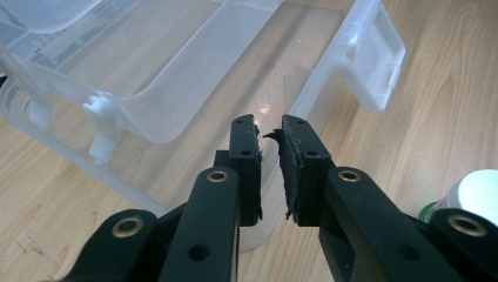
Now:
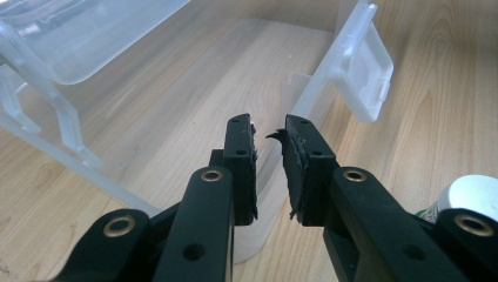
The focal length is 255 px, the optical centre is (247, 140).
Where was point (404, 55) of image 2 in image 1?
[424, 35]
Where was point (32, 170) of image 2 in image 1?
[57, 161]
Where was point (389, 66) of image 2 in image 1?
[400, 50]
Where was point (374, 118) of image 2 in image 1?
[381, 106]
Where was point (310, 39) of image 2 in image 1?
[323, 21]
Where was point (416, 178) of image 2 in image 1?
[429, 168]
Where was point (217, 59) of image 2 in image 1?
[228, 46]
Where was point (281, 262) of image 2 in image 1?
[287, 251]
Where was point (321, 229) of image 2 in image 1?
hidden
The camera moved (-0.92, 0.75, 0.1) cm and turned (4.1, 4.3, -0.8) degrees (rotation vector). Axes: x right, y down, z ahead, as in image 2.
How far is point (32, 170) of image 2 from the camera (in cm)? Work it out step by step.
Same point in image 1: (57, 161)
Lens distortion: small
Without the rotation = (57, 161) rotated by (-4.1, -4.3, 0.8) degrees = (23, 178)
Disparity in x = 23 - 32 = -9 px, too small to triangulate
Estimated depth: about 24.2 cm
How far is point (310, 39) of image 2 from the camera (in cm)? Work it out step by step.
Same point in image 1: (323, 21)
Lens distortion: small
Without the rotation = (323, 21) rotated by (-4.1, -4.3, 0.8) degrees = (302, 45)
Disparity in x = 302 - 310 = -8 px, too small to triangulate
Estimated depth: about 33.1 cm
